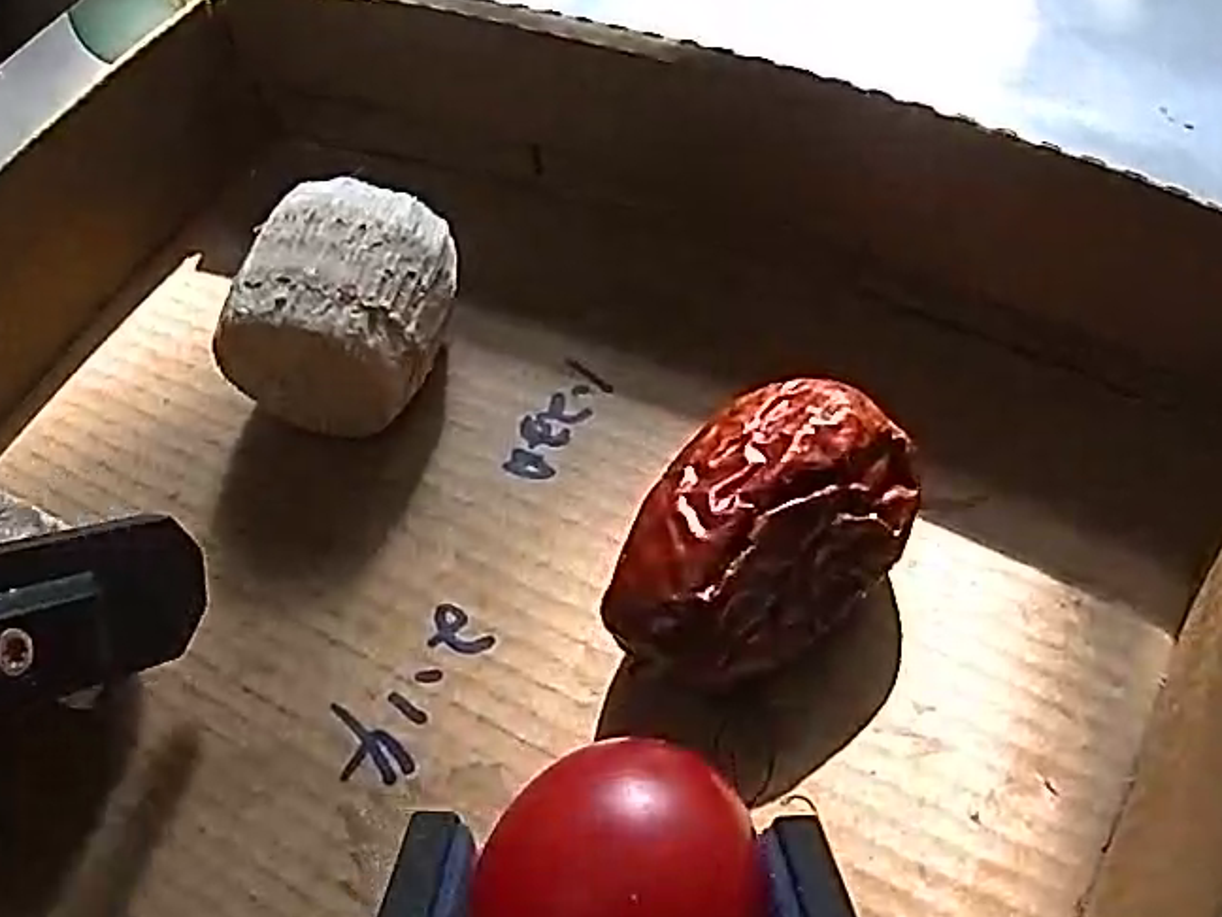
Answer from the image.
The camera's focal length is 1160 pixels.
Is the ridged chunk sitting left or right of the date in the photo?
Answer: Left
Is the ridged chunk more than 20 mm wide?
Answer: Yes
Would you say the date is narrower than 70 mm?
Answer: Yes
If a person carried the ridged chunk to the red tomato at (613, 895), would they be moving it farther from the camera or closer to the camera?
Answer: Closer
Where is the ridged chunk relative to the red tomato at (613, 895) in the image, left or right?
Answer: Left
If the date were slid to the ridged chunk, which way would it move in the image, down or up?
Answer: Up
Where is the red tomato at (613, 895) vertically in the frame compared to the date, up or down?
Answer: Down
